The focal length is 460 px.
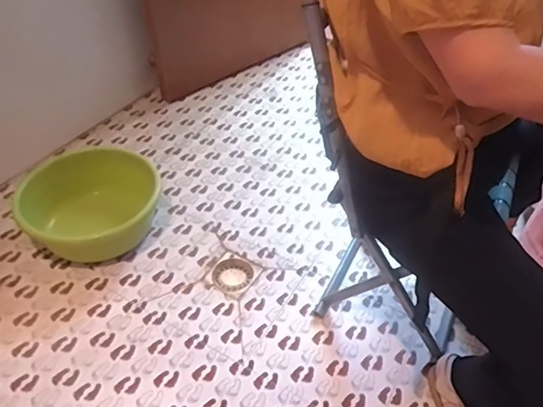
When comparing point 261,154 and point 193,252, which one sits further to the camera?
point 261,154

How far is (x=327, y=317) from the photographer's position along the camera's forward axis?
1.095m

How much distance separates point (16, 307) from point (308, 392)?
0.708 meters

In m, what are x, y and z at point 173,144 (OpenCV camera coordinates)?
(-0.329, -0.198, 1.584)

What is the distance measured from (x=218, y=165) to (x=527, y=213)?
0.935 meters

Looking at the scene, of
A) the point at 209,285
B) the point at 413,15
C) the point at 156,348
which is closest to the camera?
the point at 413,15

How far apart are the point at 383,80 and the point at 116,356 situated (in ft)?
2.683

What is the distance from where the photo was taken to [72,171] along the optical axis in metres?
1.307

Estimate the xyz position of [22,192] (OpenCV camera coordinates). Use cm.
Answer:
(-66.9, -3.0, 129.2)

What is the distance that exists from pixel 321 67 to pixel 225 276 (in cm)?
68.6

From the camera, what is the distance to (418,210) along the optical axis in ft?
2.205

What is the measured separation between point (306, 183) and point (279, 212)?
159 mm

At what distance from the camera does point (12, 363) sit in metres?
1.013

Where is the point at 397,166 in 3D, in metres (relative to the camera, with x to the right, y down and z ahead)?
(0.173, -0.051, 0.627)

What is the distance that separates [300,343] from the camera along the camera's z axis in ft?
3.452

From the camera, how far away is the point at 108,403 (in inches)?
37.53

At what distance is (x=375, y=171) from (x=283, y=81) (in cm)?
131.4

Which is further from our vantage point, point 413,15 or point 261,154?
point 261,154

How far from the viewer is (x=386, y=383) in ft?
3.219

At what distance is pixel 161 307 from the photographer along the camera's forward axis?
44.31 inches

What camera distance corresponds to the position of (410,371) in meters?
1.001

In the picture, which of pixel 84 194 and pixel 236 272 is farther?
pixel 84 194

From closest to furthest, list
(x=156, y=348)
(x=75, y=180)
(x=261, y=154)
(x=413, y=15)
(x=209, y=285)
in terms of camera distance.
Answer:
1. (x=413, y=15)
2. (x=156, y=348)
3. (x=209, y=285)
4. (x=75, y=180)
5. (x=261, y=154)
